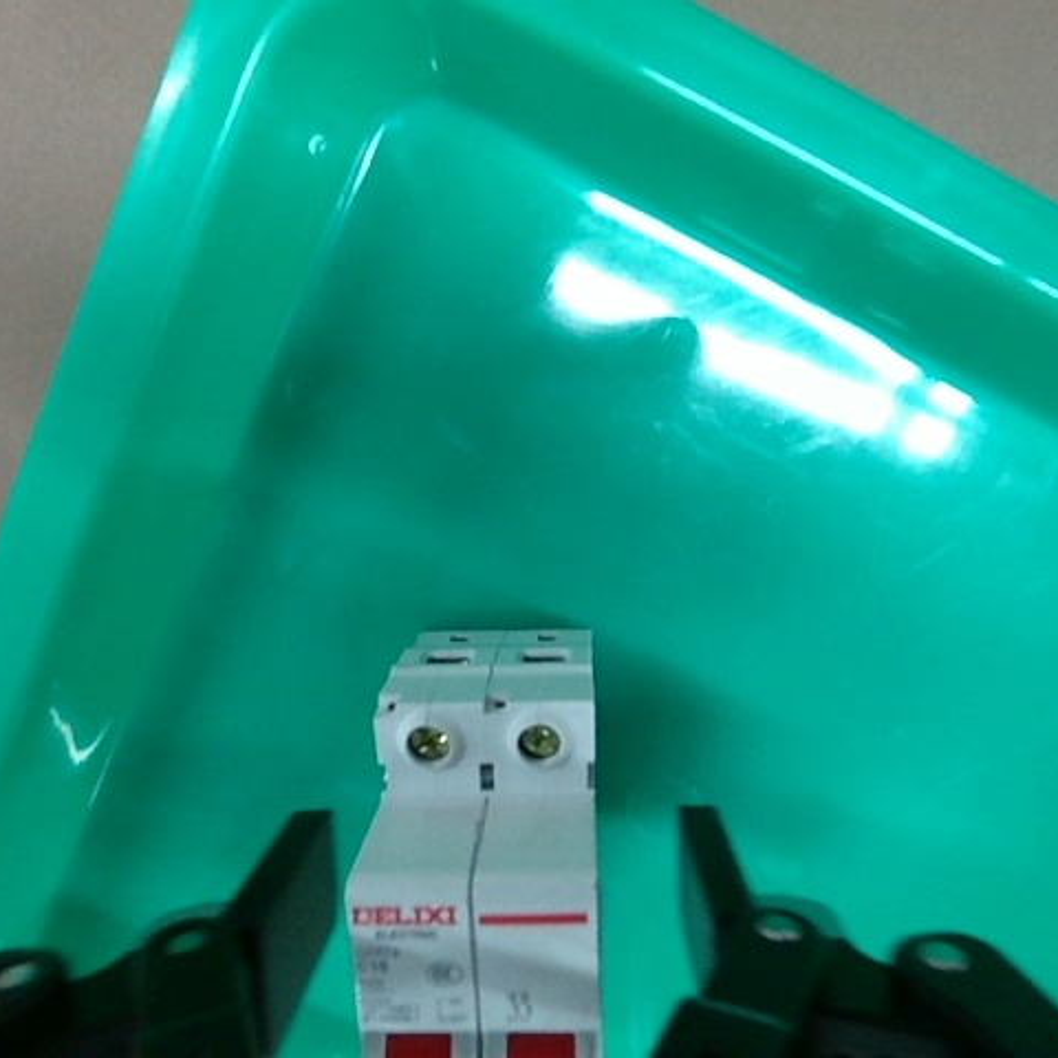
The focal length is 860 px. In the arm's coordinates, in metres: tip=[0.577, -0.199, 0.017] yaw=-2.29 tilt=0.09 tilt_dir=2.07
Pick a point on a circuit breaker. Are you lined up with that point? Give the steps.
Circuit breaker: at (486, 847)
Where the gripper would land: (504, 843)
Gap right in the picture ≈ 0.001 m
Gap up in the picture ≈ 0.019 m
Picture right, in the arm's axes = (cos(yaw), sin(yaw)) = (cos(-2.29), sin(-2.29)) = (-0.659, -0.752)
Picture up, in the arm's axes = (-sin(yaw), cos(yaw)) = (0.752, -0.659)
Move = gap right × picture right + gap up × picture up = 0.001 × (-0.659, -0.752) + 0.019 × (0.752, -0.659) = (0.014, -0.013) m
Goal = tip + move = (0.577, -0.199) + (0.014, -0.013) = (0.591, -0.212) m
Length of the move = √(0.014² + (-0.013)²) = 0.019 m
Lined up (within 0.02 m)? 0.019 < 0.02, so yes
